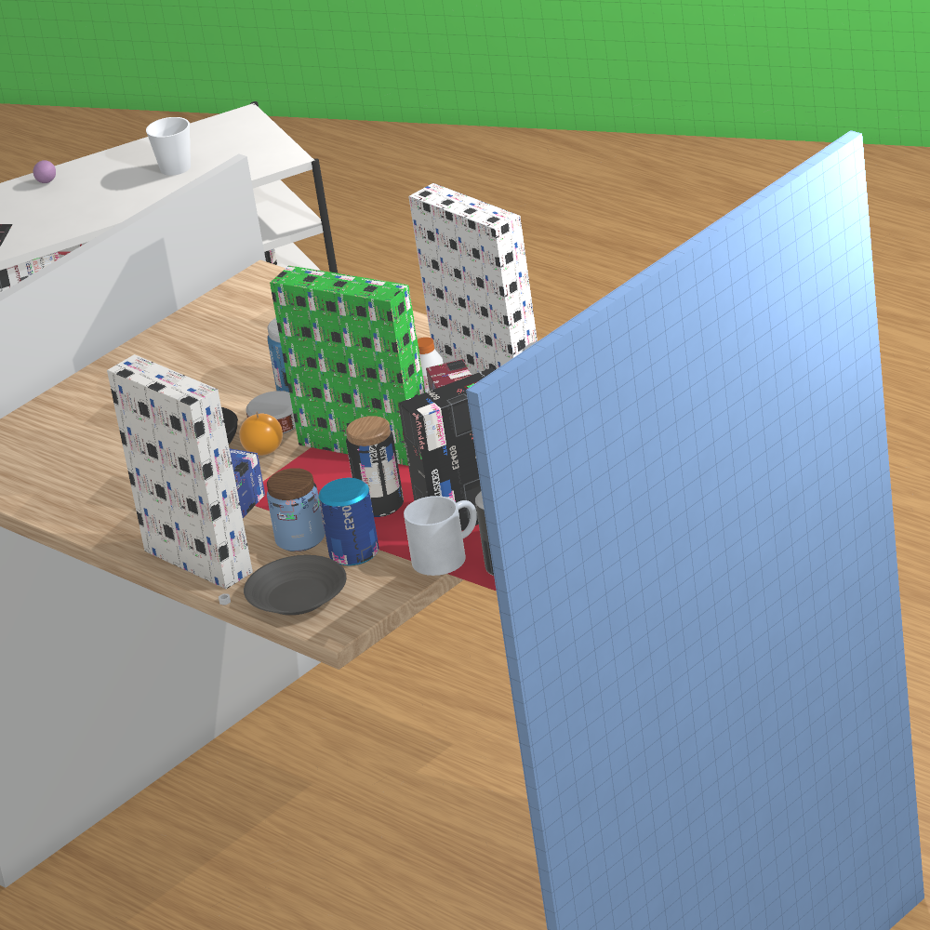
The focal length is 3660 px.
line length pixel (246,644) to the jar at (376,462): 4 feet
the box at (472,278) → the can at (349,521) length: 2 feet
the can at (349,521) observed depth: 17 feet
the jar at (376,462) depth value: 18 feet
